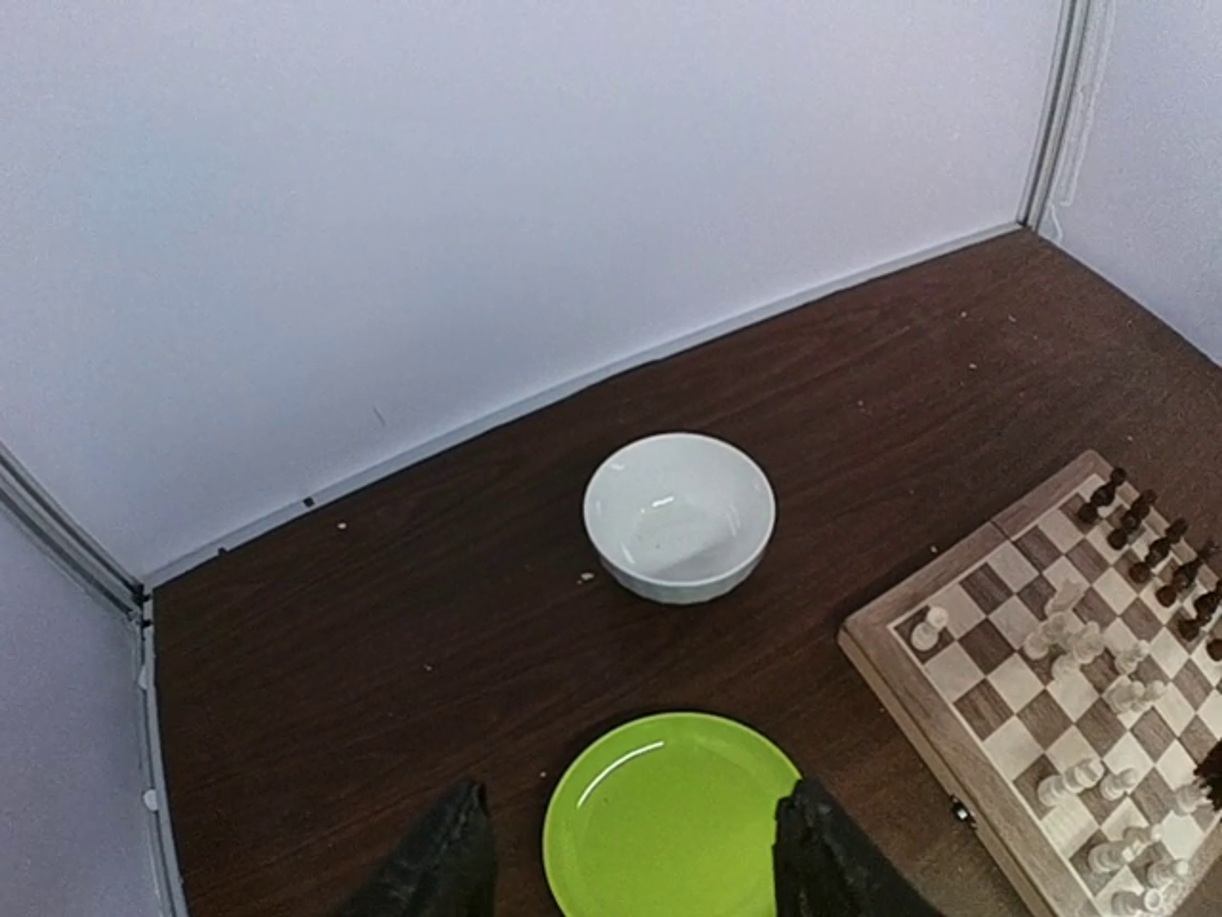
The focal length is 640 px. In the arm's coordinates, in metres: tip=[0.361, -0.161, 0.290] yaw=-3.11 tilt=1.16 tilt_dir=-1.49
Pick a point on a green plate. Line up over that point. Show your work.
Green plate: pixel (659, 826)
Where the gripper would land: (685, 911)
Offset right in the picture: about -0.012 m
Offset up in the picture: about 0.049 m
Picture right, in the arm's axes = (cos(yaw), sin(yaw)) = (cos(-3.11), sin(-3.11)) = (-1.000, -0.032)
Picture up, in the arm's axes = (-sin(yaw), cos(yaw)) = (0.032, -1.000)
Move = offset right * picture right + offset up * picture up = -0.012 * (-1.000, -0.032) + 0.049 * (0.032, -1.000) = (0.014, -0.049) m
New position = tip + move = (0.361, -0.161) + (0.014, -0.049) = (0.375, -0.210) m
Length of the move = sqrt(0.014^2 + (-0.049)^2) = 0.051 m
Lined up already (within 0.02 m)? 0.051 >= 0.02, so no
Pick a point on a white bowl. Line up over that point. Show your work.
White bowl: pixel (680, 511)
Where the gripper would land: (685, 911)
Offset right in the picture: about 0.007 m
Offset up in the picture: about 0.256 m
Picture right, in the arm's axes = (cos(yaw), sin(yaw)) = (cos(-3.11), sin(-3.11)) = (-1.000, -0.032)
Picture up, in the arm's axes = (-sin(yaw), cos(yaw)) = (0.032, -1.000)
Move = offset right * picture right + offset up * picture up = 0.007 * (-1.000, -0.032) + 0.256 * (0.032, -1.000) = (0.001, -0.256) m
New position = tip + move = (0.361, -0.161) + (0.001, -0.256) = (0.362, -0.417) m
Length of the move = sqrt(0.001^2 + (-0.256)^2) = 0.256 m
Lined up already (within 0.02 m)? 0.256 >= 0.02, so no
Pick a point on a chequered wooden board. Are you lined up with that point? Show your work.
Chequered wooden board: pixel (1033, 725)
Where the gripper would land: (685, 911)
Offset right in the picture: about 0.216 m
Offset up in the picture: about 0.079 m
Picture right, in the arm's axes = (cos(yaw), sin(yaw)) = (cos(-3.11), sin(-3.11)) = (-1.000, -0.032)
Picture up, in the arm's axes = (-sin(yaw), cos(yaw)) = (0.032, -1.000)
Move = offset right * picture right + offset up * picture up = 0.216 * (-1.000, -0.032) + 0.079 * (0.032, -1.000) = (-0.213, -0.086) m
New position = tip + move = (0.361, -0.161) + (-0.213, -0.086) = (0.148, -0.247) m
Length of the move = sqrt((-0.213)^2 + (-0.086)^2) = 0.230 m
Lined up (within 0.02 m)? 0.230 >= 0.02, so no
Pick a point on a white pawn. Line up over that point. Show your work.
White pawn: pixel (927, 631)
Where the gripper would land: (685, 911)
Offset right in the picture: about 0.157 m
Offset up in the picture: about 0.150 m
Picture right, in the arm's axes = (cos(yaw), sin(yaw)) = (cos(-3.11), sin(-3.11)) = (-1.000, -0.032)
Picture up, in the arm's axes = (-sin(yaw), cos(yaw)) = (0.032, -1.000)
Move = offset right * picture right + offset up * picture up = 0.157 * (-1.000, -0.032) + 0.150 * (0.032, -1.000) = (-0.152, -0.155) m
New position = tip + move = (0.361, -0.161) + (-0.152, -0.155) = (0.209, -0.316) m
Length of the move = sqrt((-0.152)^2 + (-0.155)^2) = 0.217 m
Lined up already (within 0.02 m)? 0.217 >= 0.02, so no
